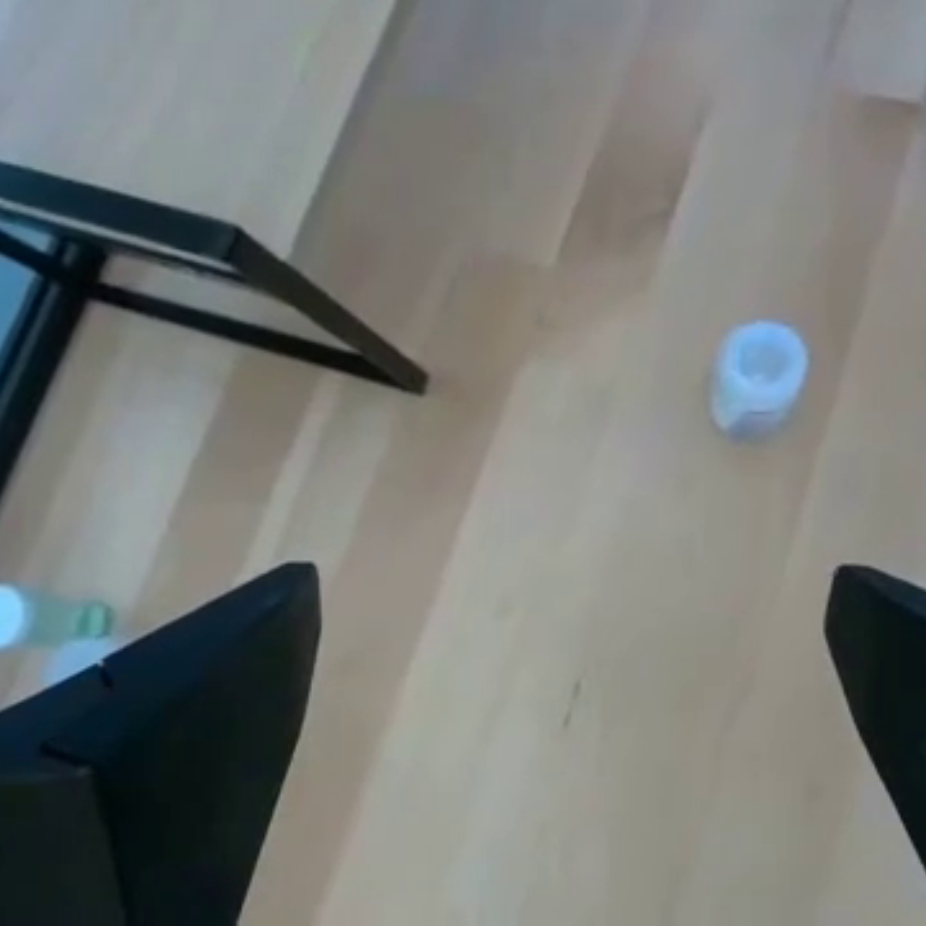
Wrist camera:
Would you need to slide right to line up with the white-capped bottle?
yes
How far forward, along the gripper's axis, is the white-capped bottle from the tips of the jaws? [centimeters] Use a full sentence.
In the gripper's forward direction, the gap from the tips to the white-capped bottle measures 22 centimetres.
